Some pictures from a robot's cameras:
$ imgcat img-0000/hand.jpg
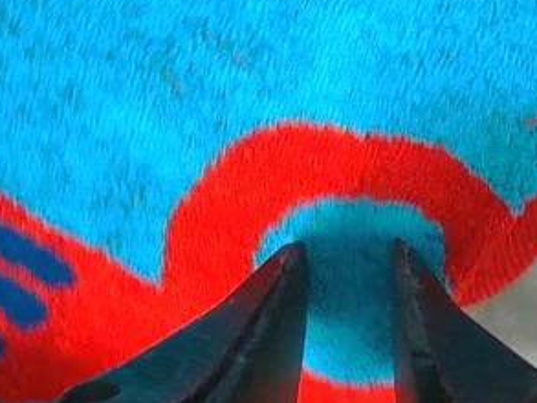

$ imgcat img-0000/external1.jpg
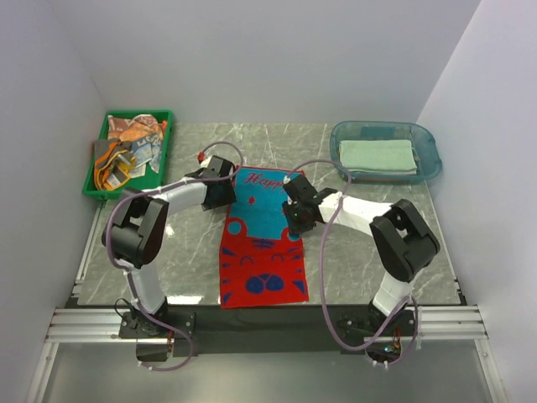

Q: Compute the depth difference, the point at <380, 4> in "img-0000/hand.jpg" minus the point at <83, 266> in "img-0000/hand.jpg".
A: -4.6 cm
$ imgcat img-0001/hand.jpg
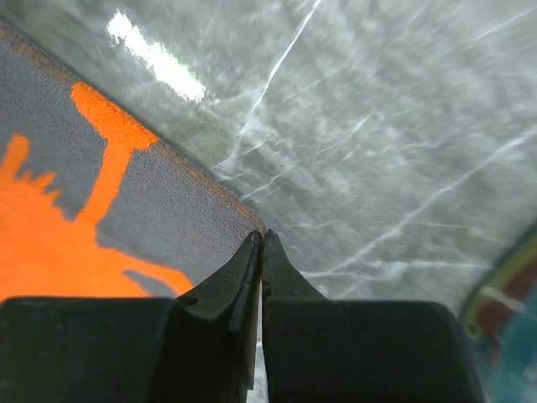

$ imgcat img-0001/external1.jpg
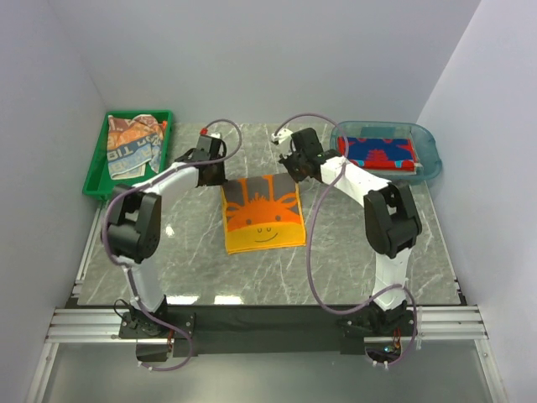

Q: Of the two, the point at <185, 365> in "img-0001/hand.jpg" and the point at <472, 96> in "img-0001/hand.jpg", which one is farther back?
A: the point at <472, 96> in "img-0001/hand.jpg"
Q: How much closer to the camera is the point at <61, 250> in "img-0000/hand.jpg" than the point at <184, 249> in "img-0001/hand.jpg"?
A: 3.9 cm
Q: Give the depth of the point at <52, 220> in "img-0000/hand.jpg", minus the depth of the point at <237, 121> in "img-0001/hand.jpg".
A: -3.5 cm
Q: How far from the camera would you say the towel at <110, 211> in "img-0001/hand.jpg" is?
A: 19.9 cm
